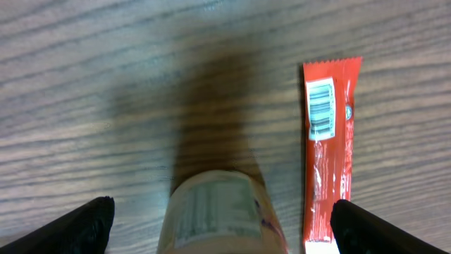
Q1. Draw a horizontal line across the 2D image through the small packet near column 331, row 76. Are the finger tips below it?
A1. yes

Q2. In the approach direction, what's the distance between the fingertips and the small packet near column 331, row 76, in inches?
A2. 1.9 in

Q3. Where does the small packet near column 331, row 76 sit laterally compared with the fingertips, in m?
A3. right 0.056 m

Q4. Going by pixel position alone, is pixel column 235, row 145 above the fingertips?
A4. yes

